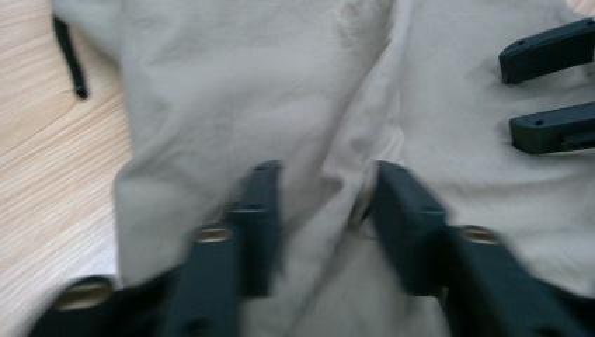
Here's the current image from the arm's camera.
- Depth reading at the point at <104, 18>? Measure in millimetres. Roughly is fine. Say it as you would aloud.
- One hundred fifty-seven millimetres.
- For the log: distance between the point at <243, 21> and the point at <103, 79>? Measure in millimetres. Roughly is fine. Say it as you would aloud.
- Eighty-one millimetres.
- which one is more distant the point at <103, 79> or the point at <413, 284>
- The point at <103, 79>.
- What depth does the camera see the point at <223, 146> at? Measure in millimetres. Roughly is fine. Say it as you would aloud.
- One hundred twenty-nine millimetres.
